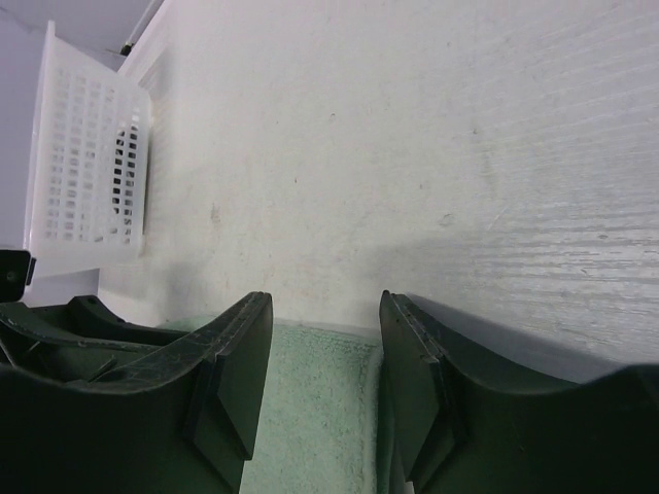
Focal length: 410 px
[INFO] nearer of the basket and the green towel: The green towel.
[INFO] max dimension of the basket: 21.1 centimeters.
